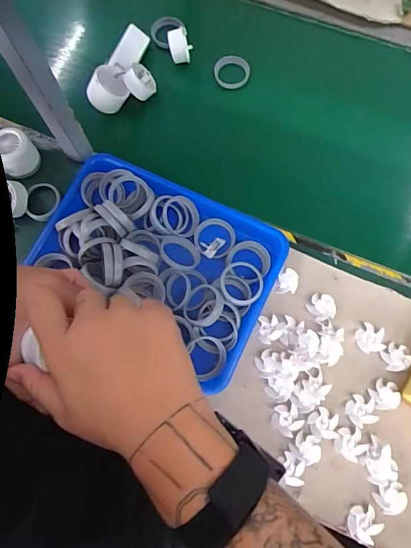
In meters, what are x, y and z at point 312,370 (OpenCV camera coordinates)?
(0.145, 0.131, 0.522)

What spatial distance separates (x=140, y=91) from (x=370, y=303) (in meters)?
0.506

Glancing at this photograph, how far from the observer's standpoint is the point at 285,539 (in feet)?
0.688

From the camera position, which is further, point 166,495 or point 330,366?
point 330,366

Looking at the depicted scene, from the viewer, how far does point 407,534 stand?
0.492 meters

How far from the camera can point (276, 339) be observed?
539 millimetres

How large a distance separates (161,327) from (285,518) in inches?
5.25

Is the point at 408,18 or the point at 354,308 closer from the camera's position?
the point at 354,308

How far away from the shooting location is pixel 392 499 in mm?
479

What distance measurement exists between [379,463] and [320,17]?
2.473 ft

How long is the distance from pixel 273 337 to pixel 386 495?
23.6cm

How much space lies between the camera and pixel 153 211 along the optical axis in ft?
1.857

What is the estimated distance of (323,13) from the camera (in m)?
0.718

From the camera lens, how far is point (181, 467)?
22.5 centimetres

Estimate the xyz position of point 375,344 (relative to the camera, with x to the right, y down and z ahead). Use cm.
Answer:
(23.3, 9.7, 53.0)

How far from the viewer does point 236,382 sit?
53.8 centimetres

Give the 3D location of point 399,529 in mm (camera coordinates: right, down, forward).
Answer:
(248, 326, 495)

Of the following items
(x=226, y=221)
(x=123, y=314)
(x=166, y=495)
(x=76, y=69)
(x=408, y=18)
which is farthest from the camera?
(x=76, y=69)

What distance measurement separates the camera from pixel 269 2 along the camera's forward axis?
0.752 metres

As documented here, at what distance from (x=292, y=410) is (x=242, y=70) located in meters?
0.582

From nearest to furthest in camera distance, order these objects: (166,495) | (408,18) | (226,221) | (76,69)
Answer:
(166,495)
(226,221)
(408,18)
(76,69)

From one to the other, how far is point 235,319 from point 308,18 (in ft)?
1.973
